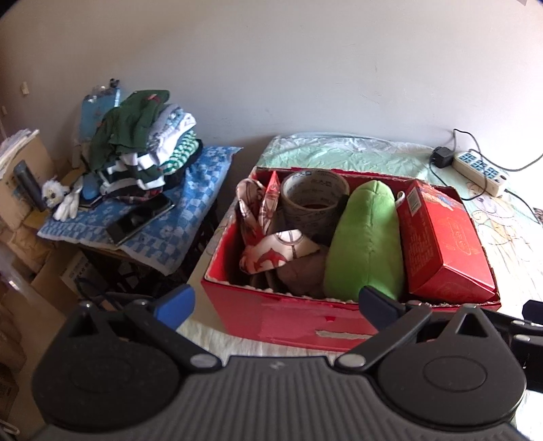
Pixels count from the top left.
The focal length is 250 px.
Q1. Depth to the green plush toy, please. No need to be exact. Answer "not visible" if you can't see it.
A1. Around 211mm

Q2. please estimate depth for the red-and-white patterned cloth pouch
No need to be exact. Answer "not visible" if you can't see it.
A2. Around 231mm

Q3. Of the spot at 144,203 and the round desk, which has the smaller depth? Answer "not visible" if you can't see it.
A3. not visible

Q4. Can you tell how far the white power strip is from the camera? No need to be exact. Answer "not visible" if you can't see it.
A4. Around 485mm

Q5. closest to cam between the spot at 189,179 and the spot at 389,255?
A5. The spot at 389,255

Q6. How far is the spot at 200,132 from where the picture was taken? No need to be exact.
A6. Around 756mm

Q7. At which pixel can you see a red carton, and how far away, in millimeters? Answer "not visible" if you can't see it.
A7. 441,244, 174mm

